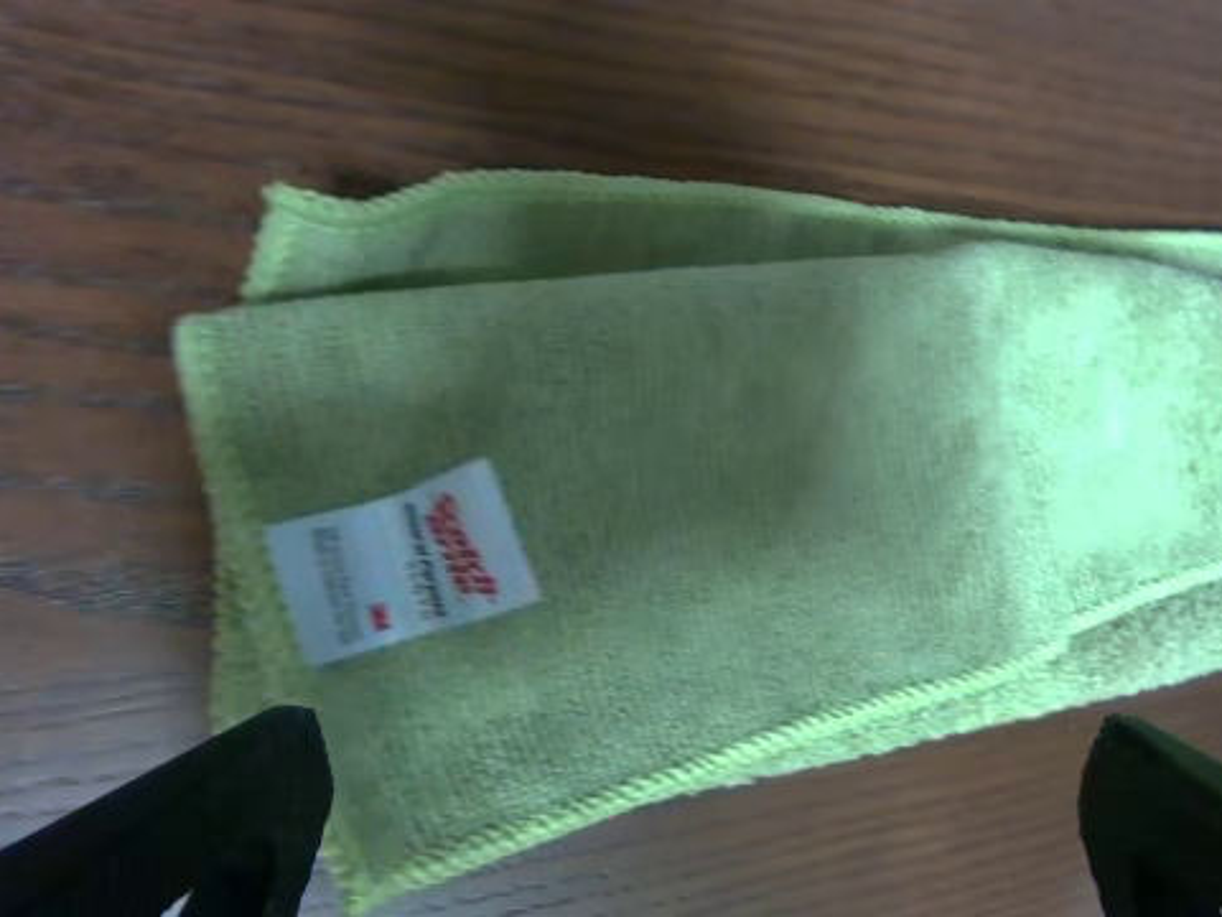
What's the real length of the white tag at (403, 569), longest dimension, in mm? 32 mm
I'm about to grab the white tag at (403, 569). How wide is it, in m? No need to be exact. 0.02 m
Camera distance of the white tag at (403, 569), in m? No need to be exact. 0.12 m
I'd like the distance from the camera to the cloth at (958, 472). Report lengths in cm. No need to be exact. 16 cm
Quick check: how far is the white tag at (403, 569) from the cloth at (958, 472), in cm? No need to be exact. 10 cm
